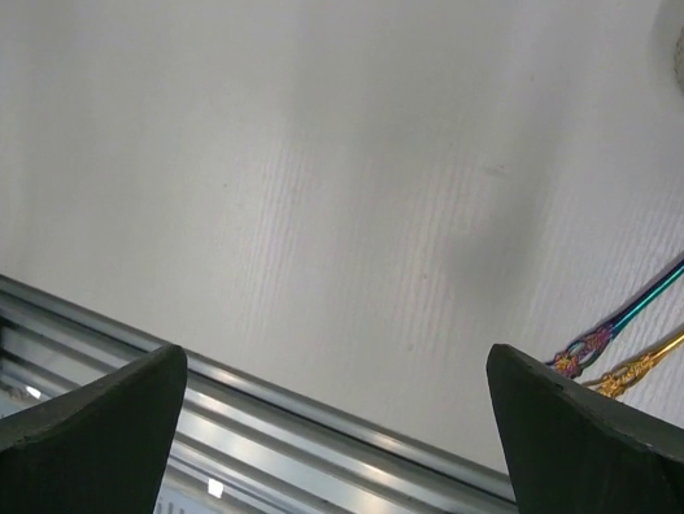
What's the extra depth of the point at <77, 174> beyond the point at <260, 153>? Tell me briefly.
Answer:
It's 5.9 cm deeper.
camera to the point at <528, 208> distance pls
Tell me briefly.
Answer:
27.5 cm from the camera.
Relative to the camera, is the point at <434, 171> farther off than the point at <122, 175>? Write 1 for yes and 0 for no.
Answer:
0
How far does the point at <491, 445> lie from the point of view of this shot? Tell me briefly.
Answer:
I'd estimate 30.0 cm.
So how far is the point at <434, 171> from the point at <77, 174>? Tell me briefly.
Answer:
It's about 27.6 cm.
